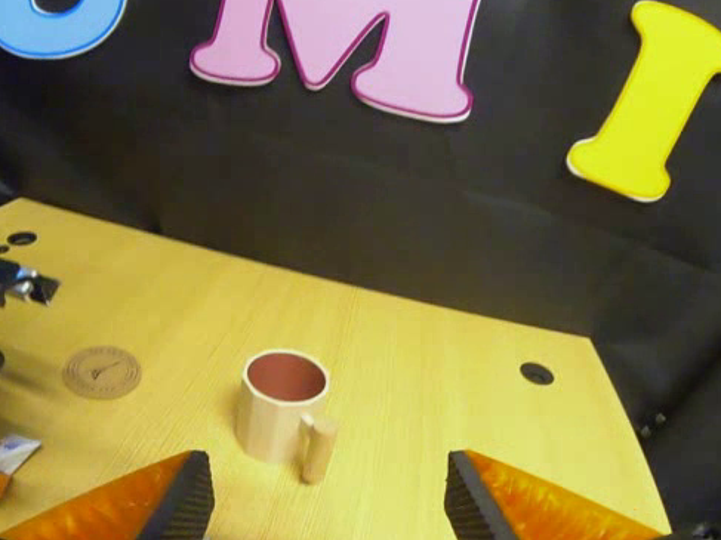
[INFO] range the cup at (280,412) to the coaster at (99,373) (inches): 9.1
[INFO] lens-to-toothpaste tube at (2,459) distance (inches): 11.6
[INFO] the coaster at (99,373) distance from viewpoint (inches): 17.7
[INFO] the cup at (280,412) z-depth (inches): 14.4
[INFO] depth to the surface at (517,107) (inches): 21.0
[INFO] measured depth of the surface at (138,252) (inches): 27.8
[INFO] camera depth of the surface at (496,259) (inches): 26.5
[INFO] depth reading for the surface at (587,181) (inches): 22.7
